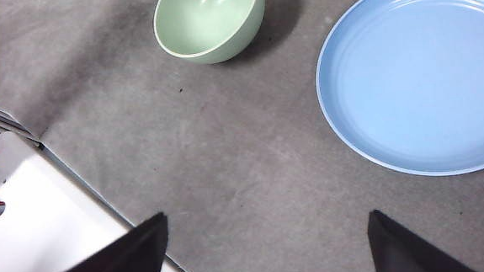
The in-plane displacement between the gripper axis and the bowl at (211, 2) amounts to 69 mm to the left and 52 mm up.
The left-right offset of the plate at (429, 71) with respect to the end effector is 149 mm to the right.
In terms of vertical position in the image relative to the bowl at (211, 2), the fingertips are further down.
